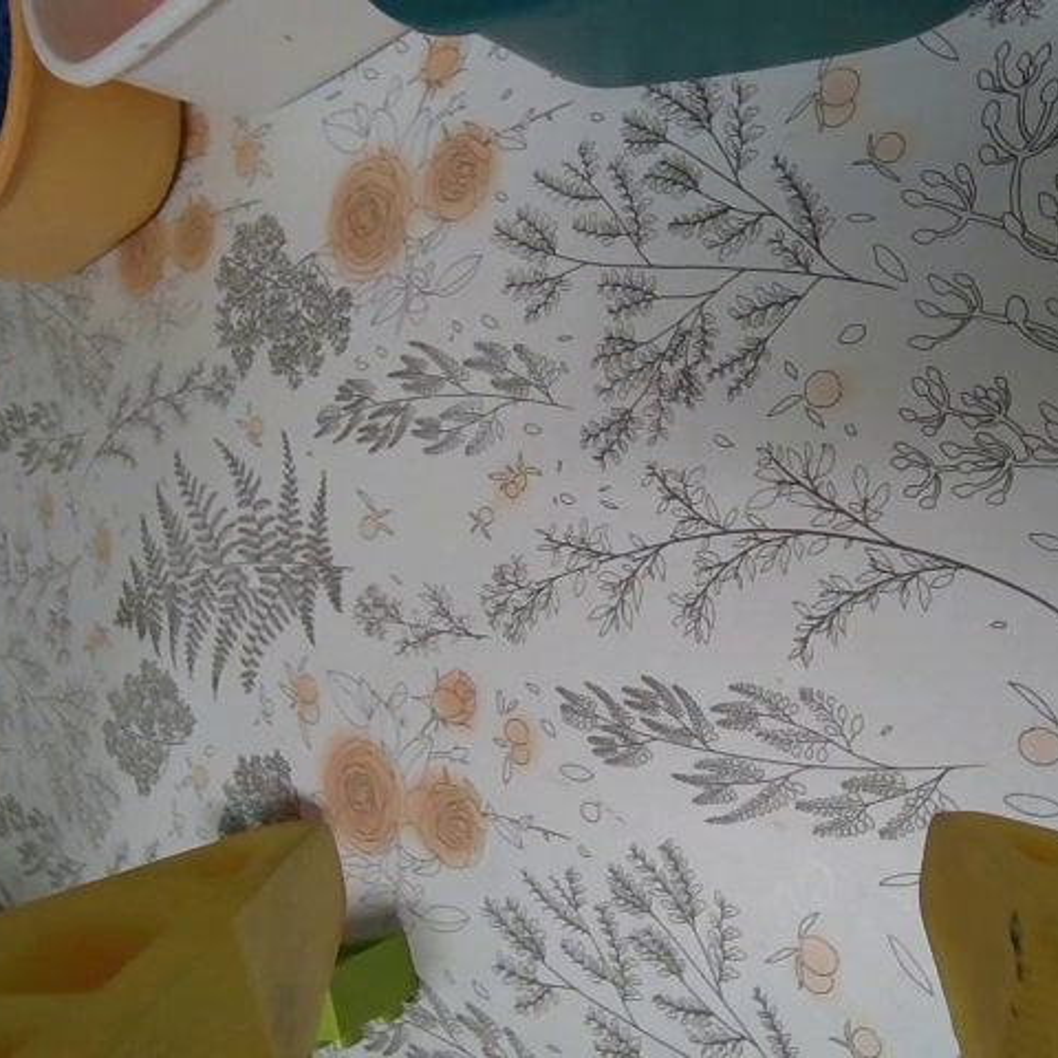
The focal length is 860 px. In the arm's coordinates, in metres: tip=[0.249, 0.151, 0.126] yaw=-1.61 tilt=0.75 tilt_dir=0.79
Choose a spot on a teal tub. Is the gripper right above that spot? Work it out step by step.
Teal tub: pixel (594, 42)
Spot straight below the gripper: (925, 705)
Error right in the picture ≈ -0.052 m
Error up in the picture ≈ 0.143 m
Picture right, in the arm's axes = (cos(yaw), sin(yaw)) = (cos(-1.61), sin(-1.61)) = (-0.039, -0.999)
Picture up, in the arm's axes = (-sin(yaw), cos(yaw)) = (0.999, -0.039)
Move = error right × picture right + error up × picture up = -0.052 × (-0.039, -0.999) + 0.143 × (0.999, -0.039) = (0.145, 0.046) m
New position = tip + move = (0.249, 0.151) + (0.145, 0.046) = (0.394, 0.197) m
Distance to move = √(0.145² + 0.046²) = 0.152 m
Lined up (within 0.02 m)? 0.152 ≥ 0.02, so no
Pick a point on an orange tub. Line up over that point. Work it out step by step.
Orange tub: pixel (29, 203)
Spot straight below the gripper: (925, 705)
Error right in the picture ≈ -0.302 m
Error up in the picture ≈ 0.168 m
Picture right, in the arm's axes = (cos(yaw), sin(yaw)) = (cos(-1.61), sin(-1.61)) = (-0.039, -0.999)
Picture up, in the arm's axes = (-sin(yaw), cos(yaw)) = (0.999, -0.039)
Move = error right × picture right + error up × picture up = -0.302 × (-0.039, -0.999) + 0.168 × (0.999, -0.039) = (0.180, 0.295) m
New position = tip + move = (0.249, 0.151) + (0.180, 0.295) = (0.429, 0.446) m
Distance to move = √(0.180² + 0.295²) = 0.346 m
Lined up already (within 0.02 m)? 0.346 ≥ 0.02, so no
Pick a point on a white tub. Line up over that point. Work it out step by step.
White tub: pixel (241, 56)
Spot straight below the gripper: (925, 705)
Error right in the picture ≈ -0.189 m
Error up in the picture ≈ 0.191 m
Picture right, in the arm's axes = (cos(yaw), sin(yaw)) = (cos(-1.61), sin(-1.61)) = (-0.039, -0.999)
Picture up, in the arm's axes = (-sin(yaw), cos(yaw)) = (0.999, -0.039)
Move = error right × picture right + error up × picture up = -0.189 × (-0.039, -0.999) + 0.191 × (0.999, -0.039) = (0.198, 0.181) m
New position = tip + move = (0.249, 0.151) + (0.198, 0.181) = (0.447, 0.332) m
Distance to move = √(0.198² + 0.181²) = 0.268 m
Lined up already (within 0.02 m)? 0.268 ≥ 0.02, so no
